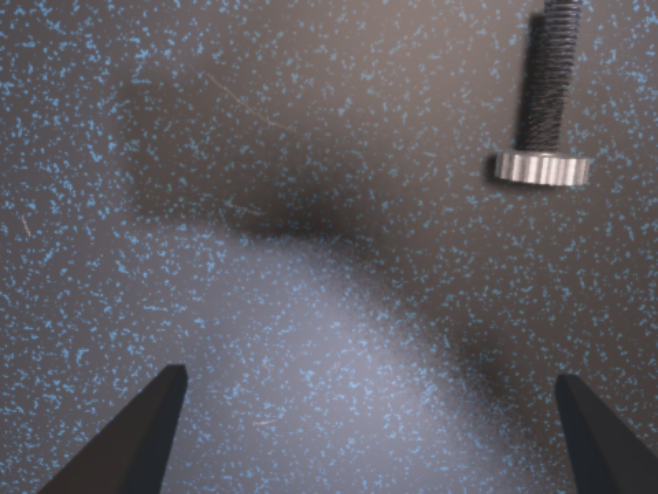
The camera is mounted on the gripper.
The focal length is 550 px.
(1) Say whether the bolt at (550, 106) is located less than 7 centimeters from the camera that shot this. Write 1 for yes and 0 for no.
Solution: 0
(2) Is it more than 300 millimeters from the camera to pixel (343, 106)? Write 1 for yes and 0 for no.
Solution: 0
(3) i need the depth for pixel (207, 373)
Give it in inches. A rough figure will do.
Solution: 7
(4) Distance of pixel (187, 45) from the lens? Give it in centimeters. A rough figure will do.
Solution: 16
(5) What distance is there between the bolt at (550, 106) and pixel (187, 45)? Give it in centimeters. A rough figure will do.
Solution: 10
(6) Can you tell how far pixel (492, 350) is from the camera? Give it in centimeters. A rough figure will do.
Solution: 18
